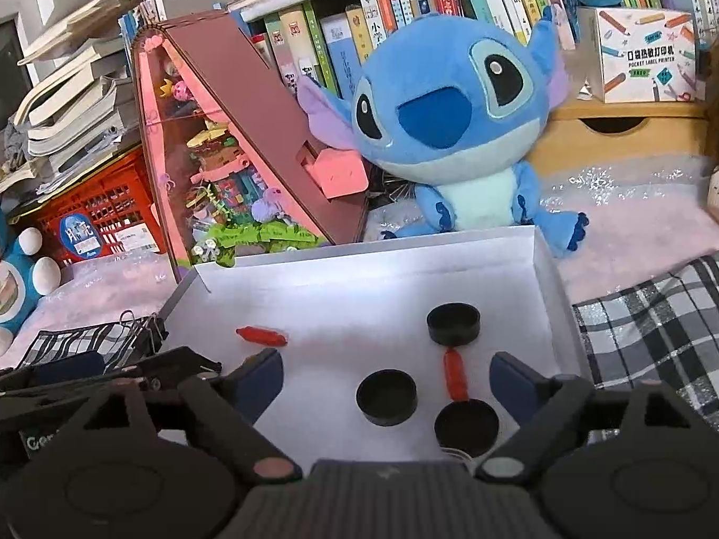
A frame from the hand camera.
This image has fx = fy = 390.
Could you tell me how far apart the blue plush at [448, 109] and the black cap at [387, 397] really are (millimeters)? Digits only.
173
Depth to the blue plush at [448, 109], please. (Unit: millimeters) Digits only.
227
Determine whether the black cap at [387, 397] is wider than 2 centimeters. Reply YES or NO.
YES.
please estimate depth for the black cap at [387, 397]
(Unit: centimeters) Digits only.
20.9
